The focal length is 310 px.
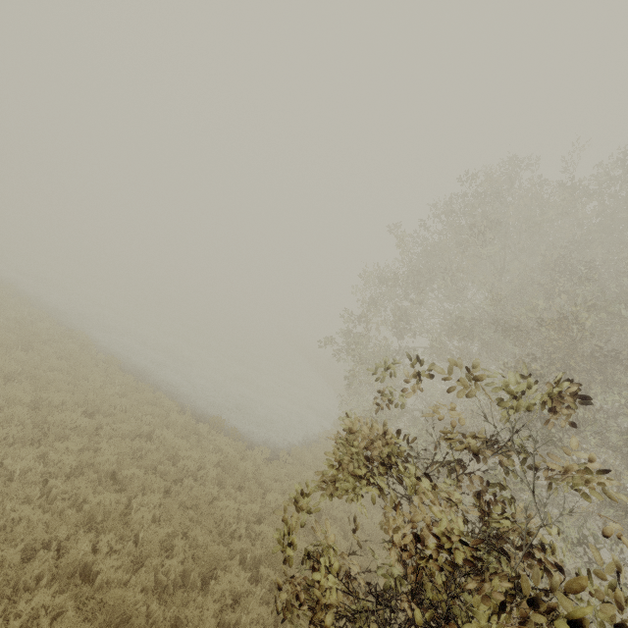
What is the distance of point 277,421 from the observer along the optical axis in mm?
16906

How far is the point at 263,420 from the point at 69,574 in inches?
432

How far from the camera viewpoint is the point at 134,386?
12.4m

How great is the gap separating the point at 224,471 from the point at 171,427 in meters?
2.34

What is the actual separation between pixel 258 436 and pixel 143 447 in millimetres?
5704

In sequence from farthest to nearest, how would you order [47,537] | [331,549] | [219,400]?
1. [219,400]
2. [47,537]
3. [331,549]

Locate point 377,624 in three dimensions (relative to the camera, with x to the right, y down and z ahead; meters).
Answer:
(0.65, 3.20, 3.24)

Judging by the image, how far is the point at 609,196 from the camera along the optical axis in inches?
471

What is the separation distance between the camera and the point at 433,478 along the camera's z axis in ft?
31.6

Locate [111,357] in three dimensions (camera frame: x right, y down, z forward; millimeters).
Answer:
(-8429, 1817, 13062)

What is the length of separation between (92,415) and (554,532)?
38.0 ft

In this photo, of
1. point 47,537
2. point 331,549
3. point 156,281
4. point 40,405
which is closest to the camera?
point 331,549

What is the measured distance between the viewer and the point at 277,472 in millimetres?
10898

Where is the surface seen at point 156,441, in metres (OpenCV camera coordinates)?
(-4.63, 3.73, 9.23)

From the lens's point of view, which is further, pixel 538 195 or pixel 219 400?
pixel 219 400

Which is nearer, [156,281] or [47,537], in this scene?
[47,537]

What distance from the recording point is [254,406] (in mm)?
17578

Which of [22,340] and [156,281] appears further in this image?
[156,281]

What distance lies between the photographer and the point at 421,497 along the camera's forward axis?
92.7 inches
